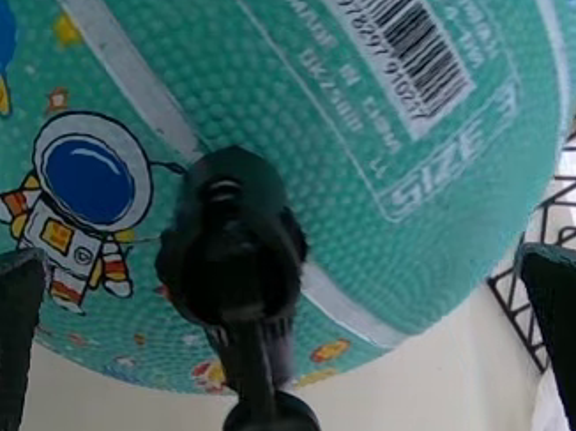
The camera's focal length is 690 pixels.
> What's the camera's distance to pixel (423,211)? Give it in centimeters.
11.7cm
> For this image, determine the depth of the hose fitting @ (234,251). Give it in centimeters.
8.0cm
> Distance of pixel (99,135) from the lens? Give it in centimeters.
10.3cm
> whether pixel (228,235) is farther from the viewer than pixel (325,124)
no
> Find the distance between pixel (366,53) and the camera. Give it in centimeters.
10.2cm
